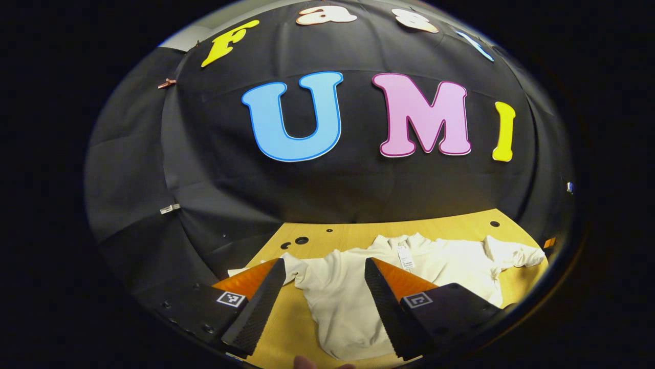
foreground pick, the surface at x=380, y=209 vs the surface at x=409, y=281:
The surface at x=409, y=281
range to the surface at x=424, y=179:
508 mm
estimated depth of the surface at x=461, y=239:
430 mm
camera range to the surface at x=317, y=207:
656 mm
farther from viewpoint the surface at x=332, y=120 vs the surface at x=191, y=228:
The surface at x=191, y=228
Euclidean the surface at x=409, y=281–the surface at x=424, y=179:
519 mm
